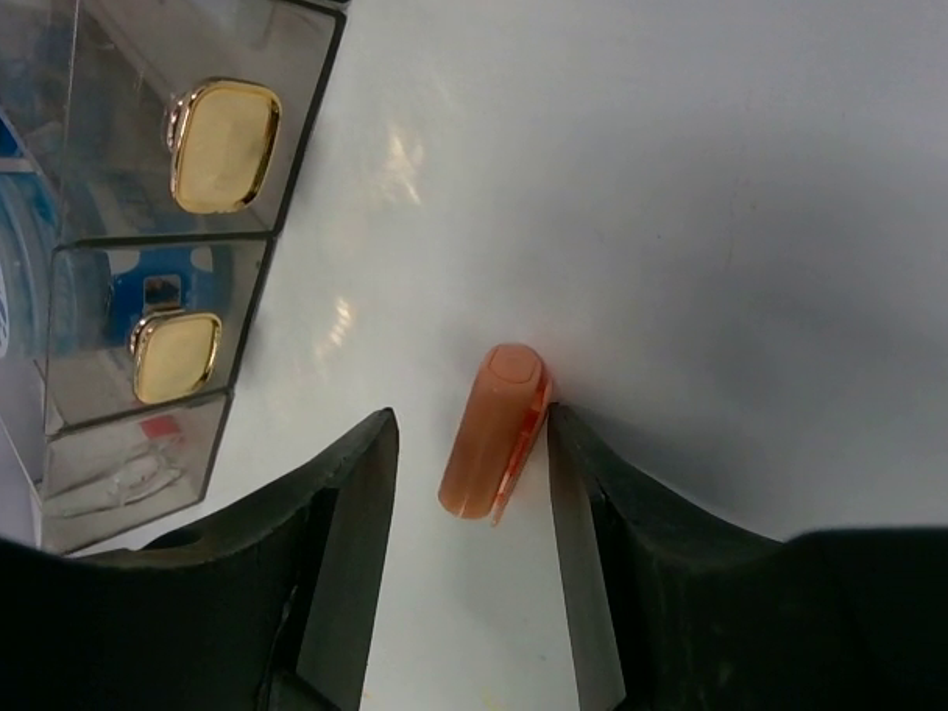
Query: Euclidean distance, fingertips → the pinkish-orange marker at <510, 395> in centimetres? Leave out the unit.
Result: 1.3
